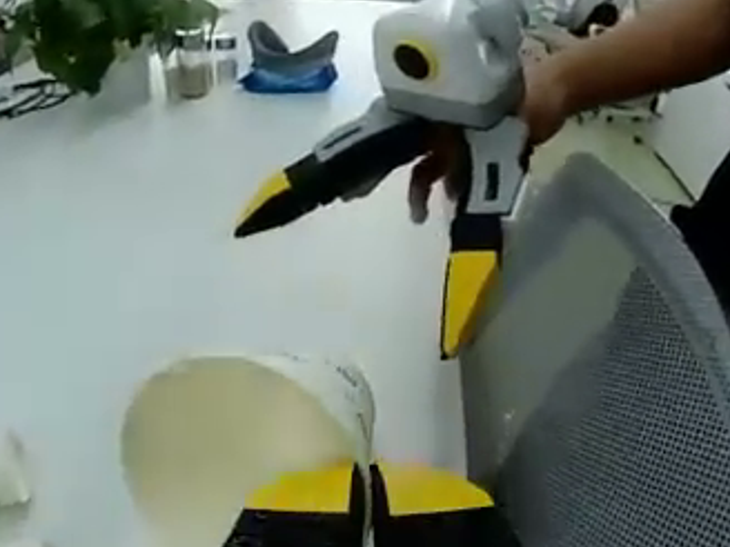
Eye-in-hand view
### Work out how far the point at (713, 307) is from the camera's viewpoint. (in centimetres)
21.3cm or so.

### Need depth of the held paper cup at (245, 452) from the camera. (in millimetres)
Depth: 105mm.

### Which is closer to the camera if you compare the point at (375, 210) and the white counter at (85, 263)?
The nearer one is the white counter at (85, 263).

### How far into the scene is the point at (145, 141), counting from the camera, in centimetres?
Estimated at 64.7cm.

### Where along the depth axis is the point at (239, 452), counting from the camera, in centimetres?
Roughly 10.6cm.

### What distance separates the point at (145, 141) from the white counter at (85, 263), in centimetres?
About 29.1cm.

